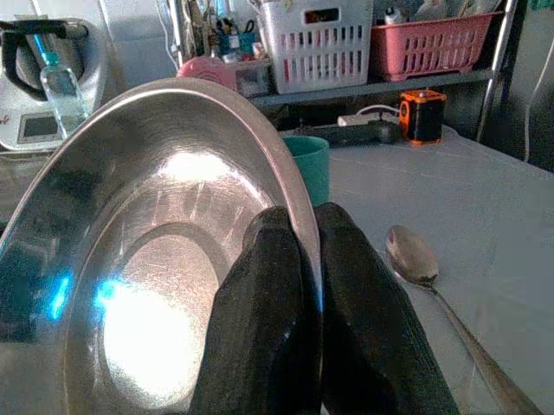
How far does pixel [42, 20] lie from the point of view of this shot? Report lengths in mm. A rough figure will do.

840

Compute the norm of the vector from pixel [42, 20] to pixel [263, 130]. Report lengths in mm. A rough figure will do.

1031

Need depth of pixel [164, 101] from the camera. Report lengths in mm. A rough figure will do.

127

At what distance from the camera does pixel [19, 233] appear? Report lengths in mm. A rough figure will do.

154

closest to cam between pixel [263, 130] and pixel [470, 77]?

pixel [263, 130]

